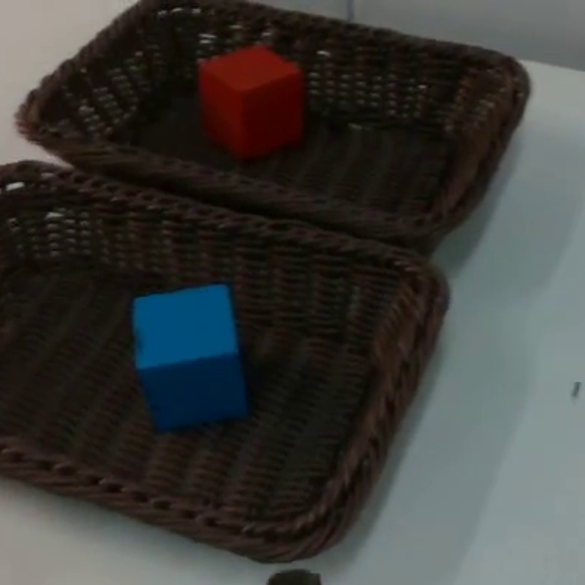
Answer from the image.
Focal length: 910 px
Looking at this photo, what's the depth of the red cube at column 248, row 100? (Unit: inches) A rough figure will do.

Roughly 23 inches from the viewpoint.

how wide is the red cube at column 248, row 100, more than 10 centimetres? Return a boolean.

False

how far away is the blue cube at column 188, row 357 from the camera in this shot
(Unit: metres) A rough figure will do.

Maybe 0.44 metres.

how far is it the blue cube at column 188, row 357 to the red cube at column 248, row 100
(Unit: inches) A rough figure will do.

About 9 inches apart.

